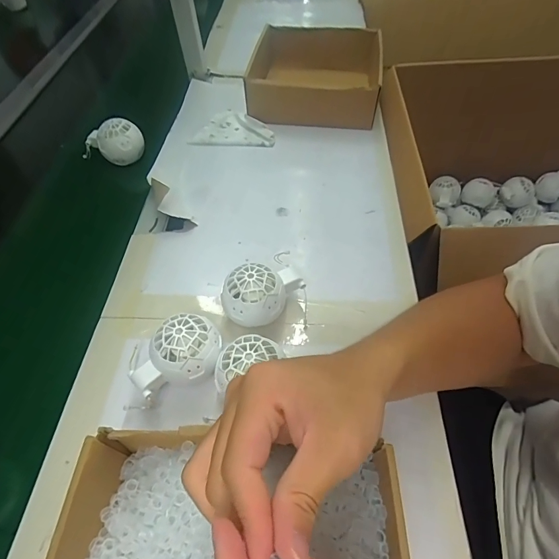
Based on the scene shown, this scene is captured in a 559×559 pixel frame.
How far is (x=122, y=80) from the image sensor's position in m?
0.772

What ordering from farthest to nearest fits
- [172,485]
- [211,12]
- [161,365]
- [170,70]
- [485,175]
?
[211,12], [485,175], [170,70], [161,365], [172,485]

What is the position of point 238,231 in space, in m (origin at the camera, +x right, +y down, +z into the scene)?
(-0.050, -0.059, 0.460)

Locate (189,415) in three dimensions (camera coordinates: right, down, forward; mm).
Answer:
(-83, 125, 345)

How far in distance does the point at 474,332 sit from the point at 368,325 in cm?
10.3

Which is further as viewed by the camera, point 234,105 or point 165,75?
point 165,75

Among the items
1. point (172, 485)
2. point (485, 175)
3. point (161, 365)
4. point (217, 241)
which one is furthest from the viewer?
point (485, 175)

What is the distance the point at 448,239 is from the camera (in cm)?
42.3

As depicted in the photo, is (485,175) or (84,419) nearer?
(84,419)

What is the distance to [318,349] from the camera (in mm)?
371

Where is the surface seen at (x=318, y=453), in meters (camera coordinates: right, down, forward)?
(0.019, 0.084, 0.180)

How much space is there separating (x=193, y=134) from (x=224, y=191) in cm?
15.4

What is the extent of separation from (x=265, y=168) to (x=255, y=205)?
0.247 ft

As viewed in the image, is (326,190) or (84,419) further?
(326,190)

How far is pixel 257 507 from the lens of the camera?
159 millimetres

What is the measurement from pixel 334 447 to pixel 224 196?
376 mm

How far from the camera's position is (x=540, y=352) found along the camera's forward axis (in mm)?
325

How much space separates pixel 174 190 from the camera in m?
0.480

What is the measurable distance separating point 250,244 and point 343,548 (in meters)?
0.314

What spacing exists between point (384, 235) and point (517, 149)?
454mm

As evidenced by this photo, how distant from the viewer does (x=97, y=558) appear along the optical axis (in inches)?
9.60

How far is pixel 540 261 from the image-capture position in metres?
0.332

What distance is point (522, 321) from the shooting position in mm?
328
